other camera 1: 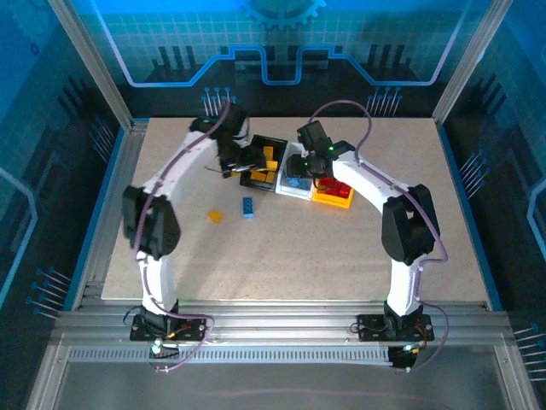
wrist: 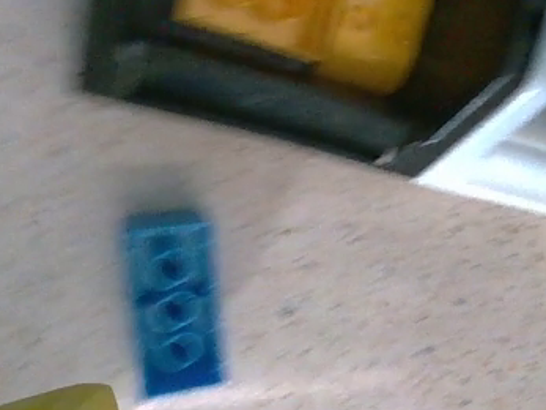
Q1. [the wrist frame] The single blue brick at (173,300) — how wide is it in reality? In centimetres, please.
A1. 3.1 centimeters

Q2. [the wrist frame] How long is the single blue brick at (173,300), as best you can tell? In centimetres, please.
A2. 6.7 centimeters

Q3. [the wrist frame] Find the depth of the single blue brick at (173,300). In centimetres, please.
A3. 21.8 centimeters

